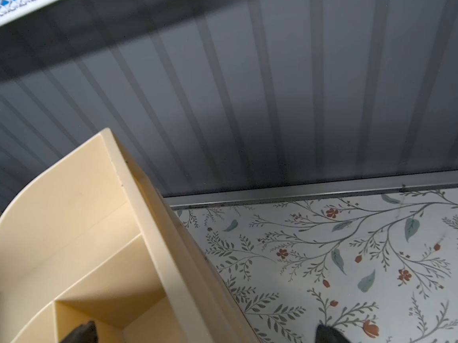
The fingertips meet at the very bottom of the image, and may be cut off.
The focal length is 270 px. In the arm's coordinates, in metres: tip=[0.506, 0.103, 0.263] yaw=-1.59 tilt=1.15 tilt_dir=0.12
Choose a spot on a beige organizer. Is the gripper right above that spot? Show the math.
Beige organizer: at (108, 264)
Going straight down, the gripper lands at: (211, 342)
Gap right in the image ≈ -0.061 m
Gap up in the image ≈ 0.040 m
Image right, in the arm's axes = (cos(yaw), sin(yaw)) = (cos(-1.59), sin(-1.59)) = (-0.019, -1.000)
Image up, in the arm's axes = (-sin(yaw), cos(yaw)) = (1.000, -0.019)
Move = gap right × image right + gap up × image up = -0.061 × (-0.019, -1.000) + 0.040 × (1.000, -0.019) = (0.041, 0.060) m
Goal = tip + move = (0.506, 0.103) + (0.041, 0.060) = (0.547, 0.163) m
Distance to move = √(0.041² + 0.060²) = 0.073 m
Lined up (within 0.02 m)? 0.073 ≥ 0.02, so no
